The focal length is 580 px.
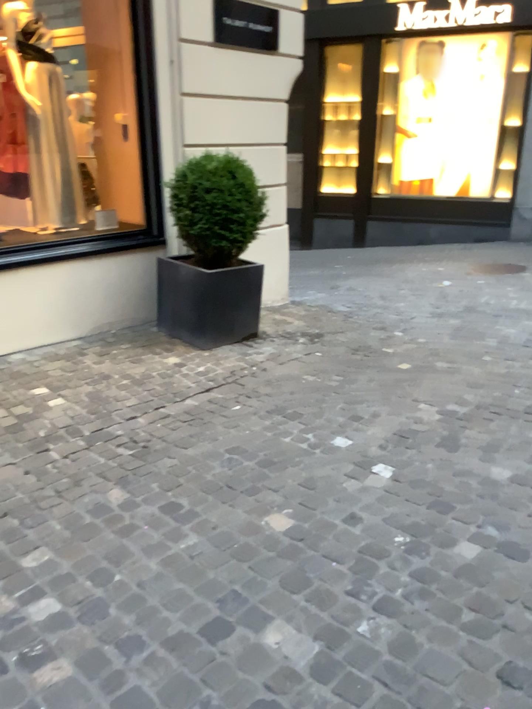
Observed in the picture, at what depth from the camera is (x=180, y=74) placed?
4535mm

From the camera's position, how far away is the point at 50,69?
168 inches

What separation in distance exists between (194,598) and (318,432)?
134cm

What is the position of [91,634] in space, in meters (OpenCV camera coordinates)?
(-0.50, 0.83, 1.69)

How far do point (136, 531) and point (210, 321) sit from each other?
7.99 ft

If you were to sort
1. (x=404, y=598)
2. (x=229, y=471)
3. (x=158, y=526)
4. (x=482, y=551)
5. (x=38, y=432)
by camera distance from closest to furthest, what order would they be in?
(x=404, y=598) → (x=482, y=551) → (x=158, y=526) → (x=229, y=471) → (x=38, y=432)

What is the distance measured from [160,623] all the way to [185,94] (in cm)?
411

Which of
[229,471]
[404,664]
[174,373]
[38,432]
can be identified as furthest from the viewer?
[174,373]

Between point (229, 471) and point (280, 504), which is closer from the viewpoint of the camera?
point (280, 504)

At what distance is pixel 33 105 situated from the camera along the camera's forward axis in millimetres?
4230

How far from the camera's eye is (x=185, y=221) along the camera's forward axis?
421 cm

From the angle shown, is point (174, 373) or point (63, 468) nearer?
point (63, 468)

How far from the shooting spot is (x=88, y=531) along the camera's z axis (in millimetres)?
2189

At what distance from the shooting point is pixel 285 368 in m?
4.05

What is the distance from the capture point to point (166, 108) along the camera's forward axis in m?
4.55

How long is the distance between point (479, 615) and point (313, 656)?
0.51m

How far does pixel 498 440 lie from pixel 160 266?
2670mm

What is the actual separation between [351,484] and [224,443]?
2.37ft

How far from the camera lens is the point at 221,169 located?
4.24 m

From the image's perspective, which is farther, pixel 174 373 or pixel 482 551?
pixel 174 373

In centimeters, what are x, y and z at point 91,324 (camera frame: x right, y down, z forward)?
(-133, -17, 449)

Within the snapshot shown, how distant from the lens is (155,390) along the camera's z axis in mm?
3641

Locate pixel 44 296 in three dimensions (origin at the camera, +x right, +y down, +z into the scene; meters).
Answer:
(-1.57, -0.36, 4.16)
